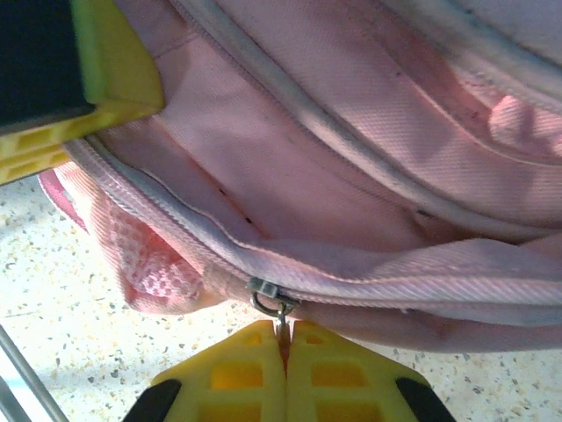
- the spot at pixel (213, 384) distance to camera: 7 cm
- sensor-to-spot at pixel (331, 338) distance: 8 cm
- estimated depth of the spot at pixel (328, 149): 10 cm
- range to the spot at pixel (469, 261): 8 cm
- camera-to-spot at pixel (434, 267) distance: 8 cm
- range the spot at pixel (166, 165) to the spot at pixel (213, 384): 6 cm
